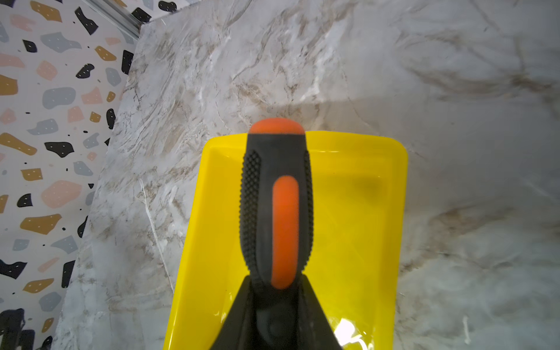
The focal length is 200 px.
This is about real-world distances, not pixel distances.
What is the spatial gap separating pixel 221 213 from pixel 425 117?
0.736 feet

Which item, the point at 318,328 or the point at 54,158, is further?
the point at 54,158

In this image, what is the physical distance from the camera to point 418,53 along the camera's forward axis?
200 mm

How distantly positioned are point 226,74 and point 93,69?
1.188 ft

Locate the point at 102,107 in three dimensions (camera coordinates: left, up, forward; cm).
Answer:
(41.1, 14.6, 46.4)

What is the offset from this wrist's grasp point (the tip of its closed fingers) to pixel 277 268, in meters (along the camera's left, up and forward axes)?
(-0.002, 0.019, -0.026)

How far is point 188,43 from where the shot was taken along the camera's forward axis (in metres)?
0.375

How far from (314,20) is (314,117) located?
13.0 cm

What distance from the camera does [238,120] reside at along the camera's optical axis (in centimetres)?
28.5

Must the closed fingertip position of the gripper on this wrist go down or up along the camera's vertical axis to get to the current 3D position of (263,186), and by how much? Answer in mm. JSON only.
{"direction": "up", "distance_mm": 46}

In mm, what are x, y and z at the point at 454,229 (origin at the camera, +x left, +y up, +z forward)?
(-150, -45, 164)

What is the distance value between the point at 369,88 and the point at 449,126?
0.265 ft

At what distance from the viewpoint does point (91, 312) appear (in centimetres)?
35.1

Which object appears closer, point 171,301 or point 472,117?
point 472,117

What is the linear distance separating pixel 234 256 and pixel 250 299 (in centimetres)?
17.1

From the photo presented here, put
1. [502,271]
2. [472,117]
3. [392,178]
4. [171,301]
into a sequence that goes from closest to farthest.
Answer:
[392,178] → [502,271] → [472,117] → [171,301]

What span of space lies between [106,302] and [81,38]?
50.2 cm

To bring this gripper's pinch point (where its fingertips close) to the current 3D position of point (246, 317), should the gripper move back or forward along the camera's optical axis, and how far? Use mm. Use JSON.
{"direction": "back", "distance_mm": 25}

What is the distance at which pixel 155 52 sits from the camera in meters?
0.422

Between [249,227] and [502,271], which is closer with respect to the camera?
[249,227]

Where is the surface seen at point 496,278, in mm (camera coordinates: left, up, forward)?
(-168, -76, 149)

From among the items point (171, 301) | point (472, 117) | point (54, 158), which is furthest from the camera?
point (54, 158)

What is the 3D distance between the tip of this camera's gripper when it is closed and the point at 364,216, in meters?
0.131

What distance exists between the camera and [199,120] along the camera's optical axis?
12.64 inches

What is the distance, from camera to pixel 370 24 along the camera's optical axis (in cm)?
22.8

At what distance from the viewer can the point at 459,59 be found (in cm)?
18.5

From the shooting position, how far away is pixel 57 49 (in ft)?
1.288
